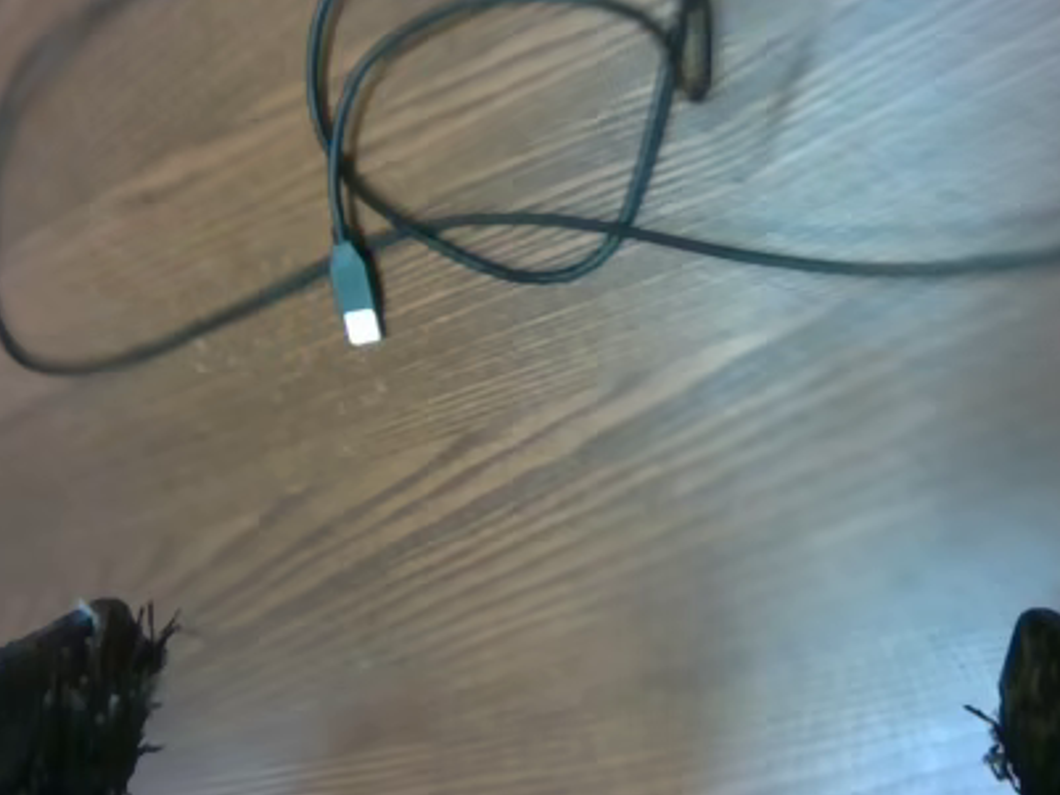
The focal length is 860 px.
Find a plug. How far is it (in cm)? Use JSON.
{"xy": [347, 265], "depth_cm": 34.7}
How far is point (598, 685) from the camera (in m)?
0.339
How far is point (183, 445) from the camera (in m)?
0.403
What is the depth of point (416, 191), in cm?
34.3
